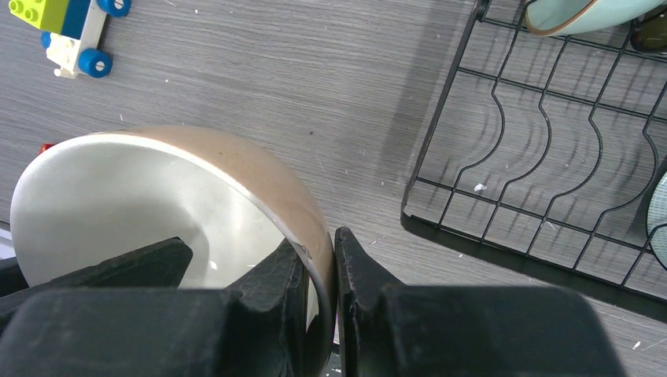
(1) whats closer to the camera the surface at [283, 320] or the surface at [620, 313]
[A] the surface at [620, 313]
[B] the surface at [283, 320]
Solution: B
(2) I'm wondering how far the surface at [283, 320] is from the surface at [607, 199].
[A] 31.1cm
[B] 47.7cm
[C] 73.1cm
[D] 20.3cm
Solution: A
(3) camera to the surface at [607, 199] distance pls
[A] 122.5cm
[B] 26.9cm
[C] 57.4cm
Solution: B
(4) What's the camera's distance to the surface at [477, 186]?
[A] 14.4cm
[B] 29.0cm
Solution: B
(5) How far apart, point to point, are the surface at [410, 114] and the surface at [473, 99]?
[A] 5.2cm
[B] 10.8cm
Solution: A
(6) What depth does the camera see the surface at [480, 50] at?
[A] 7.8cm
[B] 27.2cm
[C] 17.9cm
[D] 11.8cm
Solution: B
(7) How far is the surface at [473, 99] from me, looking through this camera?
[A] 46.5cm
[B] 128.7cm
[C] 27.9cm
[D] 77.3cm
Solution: C
